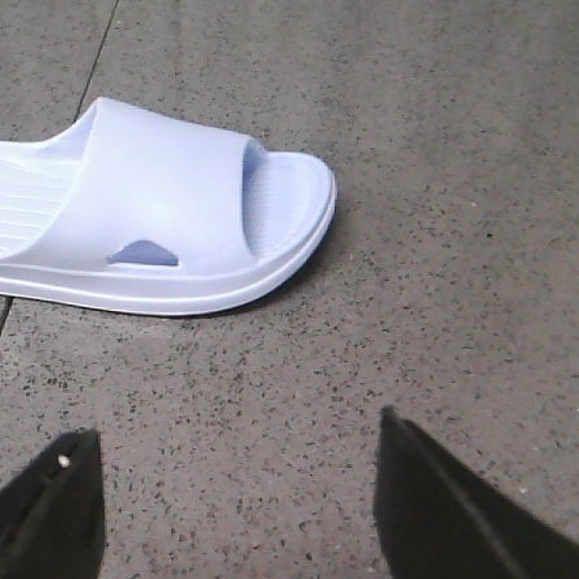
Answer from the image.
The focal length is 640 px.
Q: Needed: the hand-frame displacement taking the fingertips to the slipper at <140, 212>. A rough figure will do.
A: Should be 4 centimetres left, 1 centimetre up and 18 centimetres forward.
